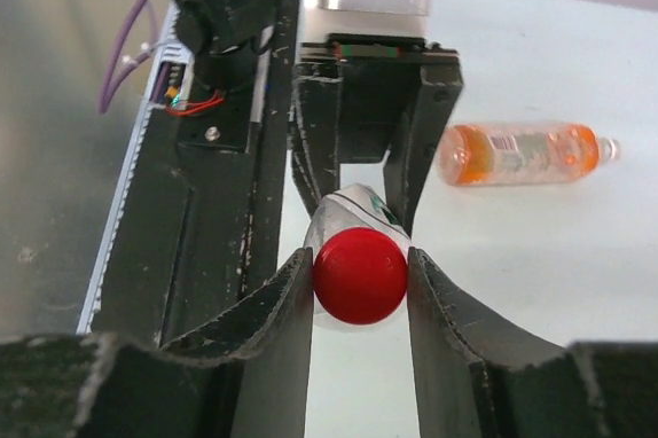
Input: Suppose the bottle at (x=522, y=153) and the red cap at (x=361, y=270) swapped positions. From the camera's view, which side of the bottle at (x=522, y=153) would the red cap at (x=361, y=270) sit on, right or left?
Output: Right.
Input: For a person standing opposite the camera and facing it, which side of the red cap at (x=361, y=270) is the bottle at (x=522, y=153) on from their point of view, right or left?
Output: Left.
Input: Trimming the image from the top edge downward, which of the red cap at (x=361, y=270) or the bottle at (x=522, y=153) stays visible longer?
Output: The red cap.
